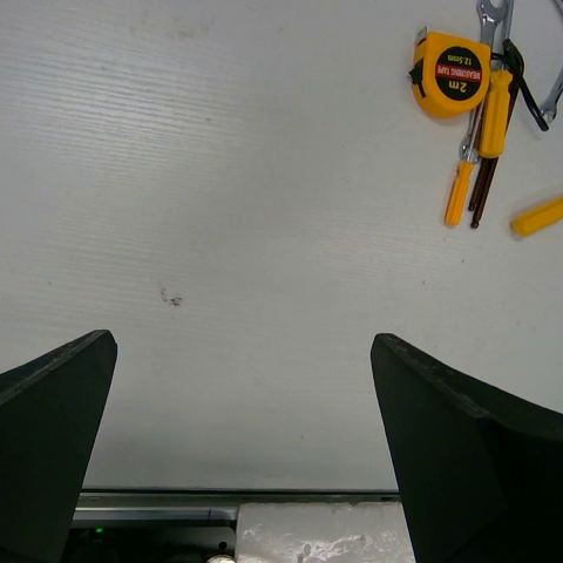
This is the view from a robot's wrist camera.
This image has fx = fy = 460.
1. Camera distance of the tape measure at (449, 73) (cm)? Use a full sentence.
Looking through the camera, the tape measure at (449, 73) is about 33.5 centimetres away.
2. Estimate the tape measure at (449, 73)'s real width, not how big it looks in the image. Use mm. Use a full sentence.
Width-wise, the tape measure at (449, 73) comes in at 60 millimetres.
